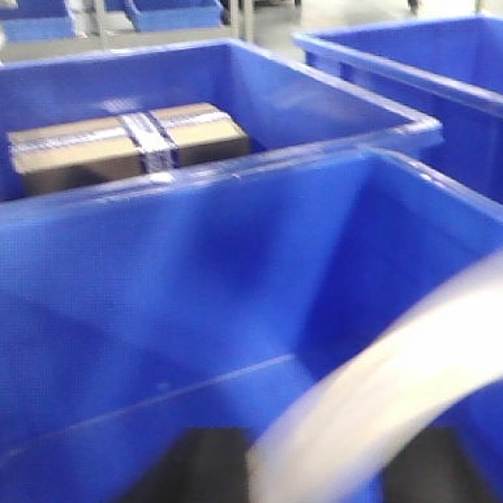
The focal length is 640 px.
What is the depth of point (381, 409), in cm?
31.7
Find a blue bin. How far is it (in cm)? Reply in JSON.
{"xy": [495, 117], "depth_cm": 61.2}
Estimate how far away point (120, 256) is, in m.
0.427
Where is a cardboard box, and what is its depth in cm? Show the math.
Position in the image: (84, 153)
Edges: (13, 165), (238, 127)
Size in the image = sqrt((238 - 13)^2 + (165 - 127)^2) = 228 px
Real size: about 26.6 cm
Depth = focal length * real size / size in the image = 640 * 26.6 / 228 = 74.7 cm
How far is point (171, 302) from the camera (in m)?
0.460
